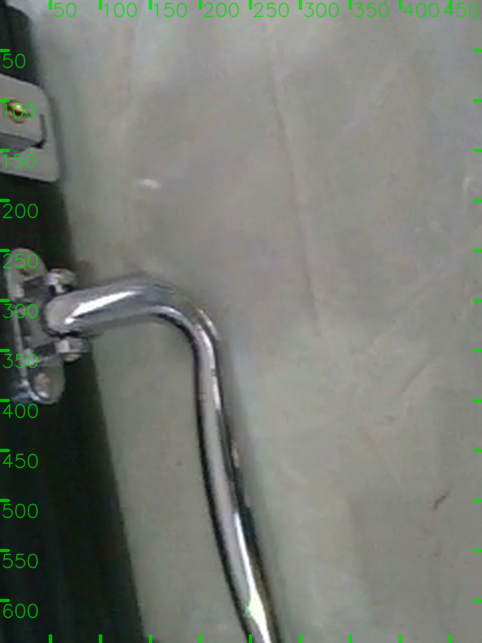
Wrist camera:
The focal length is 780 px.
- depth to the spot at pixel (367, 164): 16.2 cm
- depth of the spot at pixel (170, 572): 18.5 cm
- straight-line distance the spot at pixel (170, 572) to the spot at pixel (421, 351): 8.0 cm
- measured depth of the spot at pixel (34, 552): 16.7 cm
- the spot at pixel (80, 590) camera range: 17.4 cm
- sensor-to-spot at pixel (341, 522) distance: 16.5 cm
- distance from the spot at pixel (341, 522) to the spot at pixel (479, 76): 9.3 cm
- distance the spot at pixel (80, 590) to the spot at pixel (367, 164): 11.1 cm
